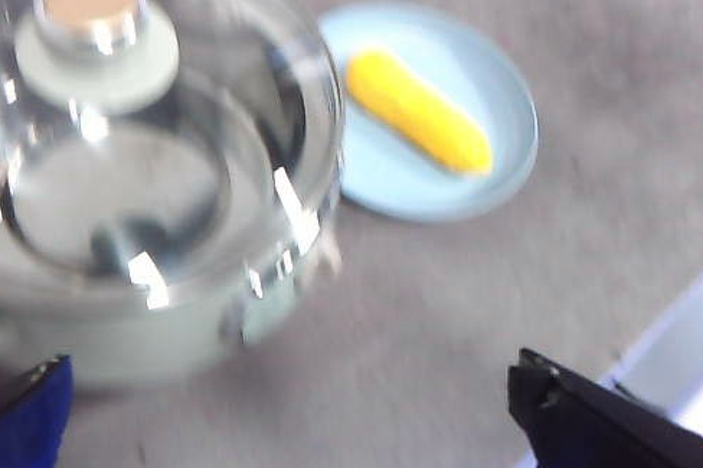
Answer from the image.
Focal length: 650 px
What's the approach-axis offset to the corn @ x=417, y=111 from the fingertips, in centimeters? 37.7 centimeters
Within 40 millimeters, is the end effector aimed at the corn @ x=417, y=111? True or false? False
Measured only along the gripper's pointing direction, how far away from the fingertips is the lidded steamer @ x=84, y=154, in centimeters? 30.4 centimeters
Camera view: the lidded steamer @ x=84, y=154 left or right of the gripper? Left
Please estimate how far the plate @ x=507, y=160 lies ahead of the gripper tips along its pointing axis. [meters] 0.375 meters
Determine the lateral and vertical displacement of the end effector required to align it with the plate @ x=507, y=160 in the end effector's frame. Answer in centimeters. Right by 15.8 centimeters and down by 4.4 centimeters
